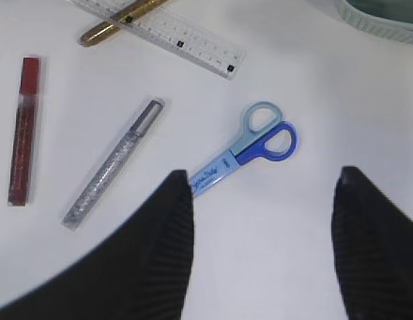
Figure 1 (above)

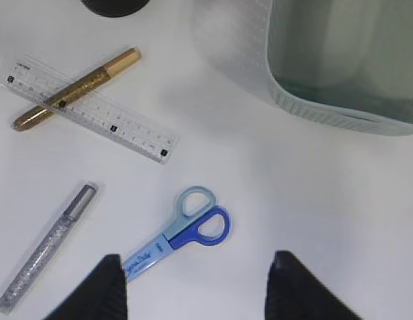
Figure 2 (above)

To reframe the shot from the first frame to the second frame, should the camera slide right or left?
right

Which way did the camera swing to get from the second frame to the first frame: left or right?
left

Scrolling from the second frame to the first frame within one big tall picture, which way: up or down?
down

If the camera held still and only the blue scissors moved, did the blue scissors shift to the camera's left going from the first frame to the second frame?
yes

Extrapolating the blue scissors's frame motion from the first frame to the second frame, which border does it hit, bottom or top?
bottom

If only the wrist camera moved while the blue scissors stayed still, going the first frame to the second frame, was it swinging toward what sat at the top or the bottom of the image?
the top

